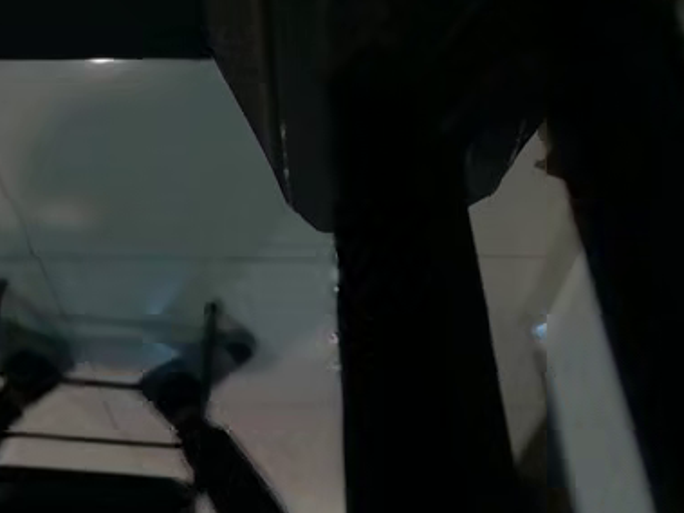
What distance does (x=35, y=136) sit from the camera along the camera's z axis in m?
0.85

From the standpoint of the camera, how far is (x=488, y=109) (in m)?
0.07

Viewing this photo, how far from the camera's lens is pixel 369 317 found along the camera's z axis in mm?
57

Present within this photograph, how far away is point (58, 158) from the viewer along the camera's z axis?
2.869 feet

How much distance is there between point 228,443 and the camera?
3.325 feet
